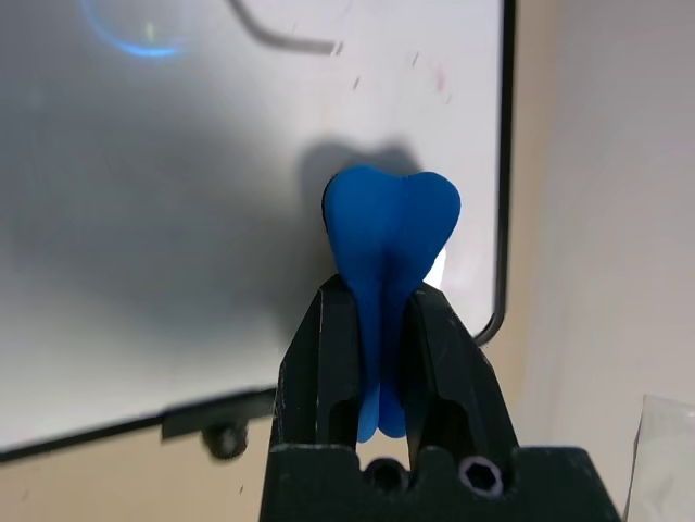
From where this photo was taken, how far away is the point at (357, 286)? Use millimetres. 110 millimetres
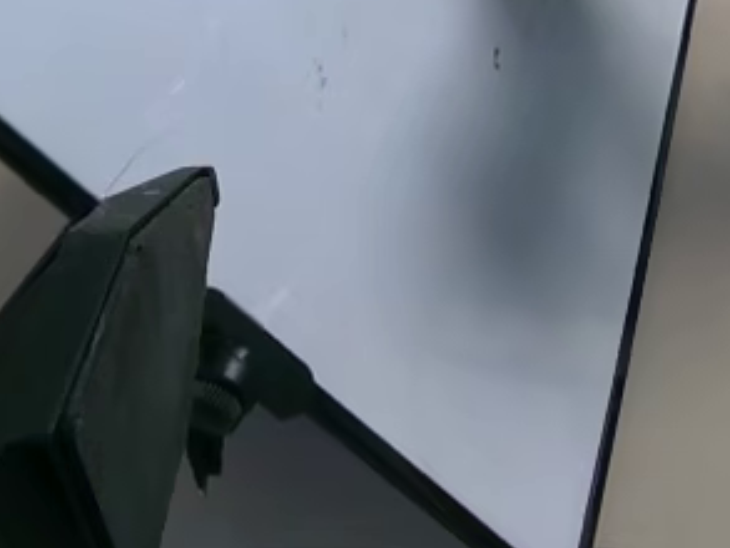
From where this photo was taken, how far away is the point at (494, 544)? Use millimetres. 93 millimetres
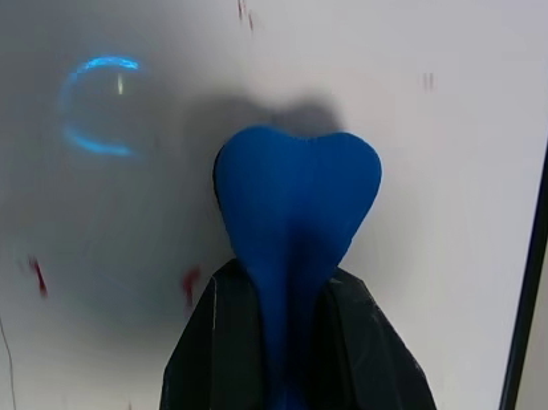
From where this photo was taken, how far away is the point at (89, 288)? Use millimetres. 120 millimetres
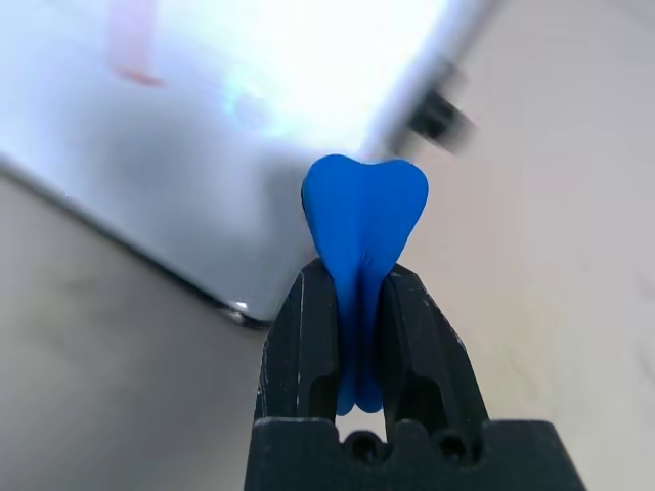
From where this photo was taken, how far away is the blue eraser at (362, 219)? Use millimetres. 110 millimetres
